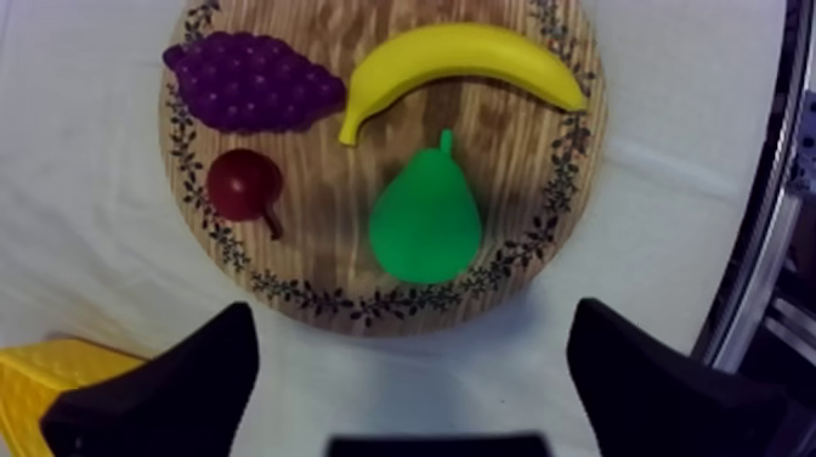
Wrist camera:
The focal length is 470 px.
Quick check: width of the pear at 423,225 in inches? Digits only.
2.7
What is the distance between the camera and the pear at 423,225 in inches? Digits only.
11.1
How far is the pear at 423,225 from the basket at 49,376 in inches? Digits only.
13.5
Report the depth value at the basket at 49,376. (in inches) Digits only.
11.9
